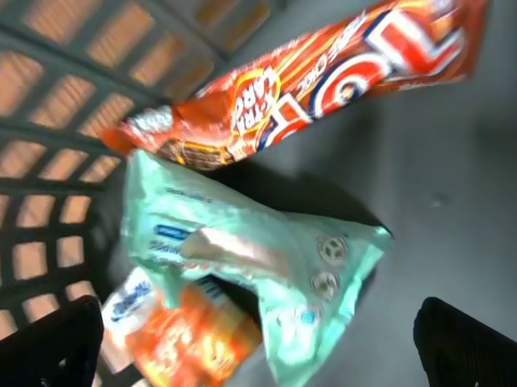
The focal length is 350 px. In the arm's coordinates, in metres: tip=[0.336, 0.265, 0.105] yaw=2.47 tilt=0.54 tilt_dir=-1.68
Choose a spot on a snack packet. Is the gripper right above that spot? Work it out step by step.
Snack packet: at (400, 47)
Spot straight below the gripper: (287, 277)
Error right in the image ~ 0.041 m
Error up in the image ~ 0.086 m
Image right, in the arm's axes = (cos(yaw), sin(yaw)) = (cos(2.47), sin(2.47)) = (-0.783, 0.622)
Image up, in the arm's axes = (-sin(yaw), cos(yaw)) = (-0.622, -0.783)
Move = error right * image right + error up * image up = 0.041 * (-0.783, 0.622) + 0.086 * (-0.622, -0.783) = (-0.086, -0.042) m
Target = tip + move = (0.336, 0.265) + (-0.086, -0.042) = (0.250, 0.223) m
Distance to move = sqrt((-0.086)**2 + (-0.042)**2) = 0.096 m
Lined up (within 0.02 m)? 0.096 >= 0.02, so no
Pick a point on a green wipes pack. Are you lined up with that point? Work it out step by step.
Green wipes pack: at (178, 221)
Spot straight below the gripper: (287, 277)
Error right in the image ~ -0.050 m
Error up in the image ~ 0.021 m
Image right, in the arm's axes = (cos(yaw), sin(yaw)) = (cos(2.47), sin(2.47)) = (-0.783, 0.622)
Image up, in the arm's axes = (-sin(yaw), cos(yaw)) = (-0.622, -0.783)
Move = error right * image right + error up * image up = -0.050 * (-0.783, 0.622) + 0.021 * (-0.622, -0.783) = (0.026, -0.048) m
Target = tip + move = (0.336, 0.265) + (0.026, -0.048) = (0.362, 0.217) m
Distance to move = sqrt(0.026**2 + (-0.048)**2) = 0.055 m
Lined up (within 0.02 m)? 0.055 >= 0.02, so no
